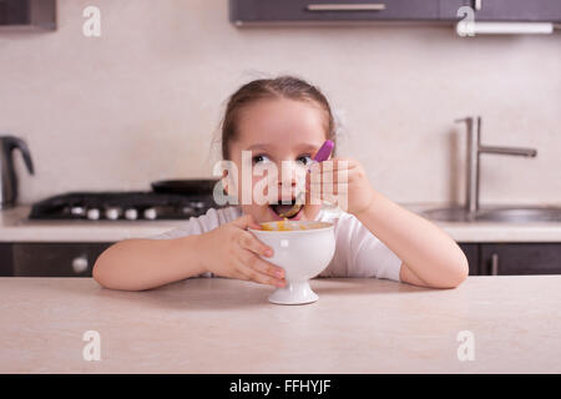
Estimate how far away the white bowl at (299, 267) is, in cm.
82.7
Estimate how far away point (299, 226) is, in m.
0.894
